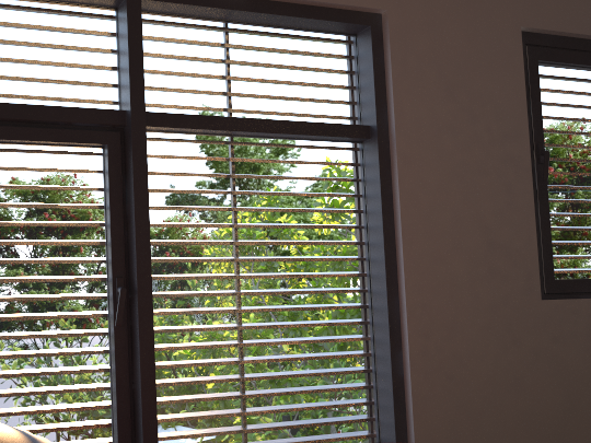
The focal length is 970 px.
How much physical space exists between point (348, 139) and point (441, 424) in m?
1.30

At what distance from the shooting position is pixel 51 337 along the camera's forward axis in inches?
142

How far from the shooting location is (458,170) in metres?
4.33

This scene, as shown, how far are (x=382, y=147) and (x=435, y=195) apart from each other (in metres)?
0.31

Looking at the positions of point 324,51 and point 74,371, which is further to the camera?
point 324,51

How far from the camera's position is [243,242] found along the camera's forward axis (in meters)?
4.01

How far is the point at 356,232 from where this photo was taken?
426cm

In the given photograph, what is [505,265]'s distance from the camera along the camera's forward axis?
437 centimetres

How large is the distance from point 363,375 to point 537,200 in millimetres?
1210

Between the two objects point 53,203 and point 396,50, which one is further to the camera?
point 396,50

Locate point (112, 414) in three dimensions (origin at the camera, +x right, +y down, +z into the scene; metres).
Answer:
(-0.70, 0.74, 3.67)

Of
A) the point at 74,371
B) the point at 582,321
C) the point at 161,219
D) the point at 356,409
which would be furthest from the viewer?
the point at 582,321

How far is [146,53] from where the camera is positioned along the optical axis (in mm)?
3940

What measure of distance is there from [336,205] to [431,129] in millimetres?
542

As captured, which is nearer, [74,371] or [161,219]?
[74,371]

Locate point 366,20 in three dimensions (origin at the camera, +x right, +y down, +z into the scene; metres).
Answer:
(0.31, -0.88, 4.28)

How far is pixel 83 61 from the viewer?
3.82 metres

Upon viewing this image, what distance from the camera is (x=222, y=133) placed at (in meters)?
4.03

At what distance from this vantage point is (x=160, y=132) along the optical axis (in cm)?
392

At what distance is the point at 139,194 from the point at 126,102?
0.37 m

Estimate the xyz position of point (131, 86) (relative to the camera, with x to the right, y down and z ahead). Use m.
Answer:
(-0.63, -0.52, 3.76)

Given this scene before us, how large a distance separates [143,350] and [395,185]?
1.32 meters

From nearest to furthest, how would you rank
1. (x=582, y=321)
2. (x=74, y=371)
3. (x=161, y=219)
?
1. (x=74, y=371)
2. (x=161, y=219)
3. (x=582, y=321)
